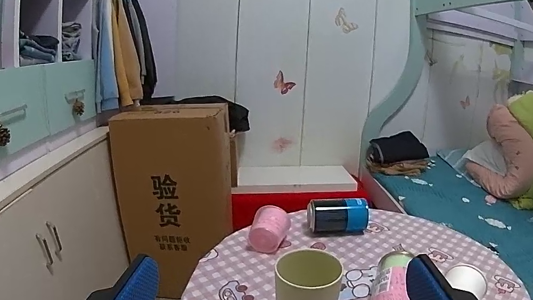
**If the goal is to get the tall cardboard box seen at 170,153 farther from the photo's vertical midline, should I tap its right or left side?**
right

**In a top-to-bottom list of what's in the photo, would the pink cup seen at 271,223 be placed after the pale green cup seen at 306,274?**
no

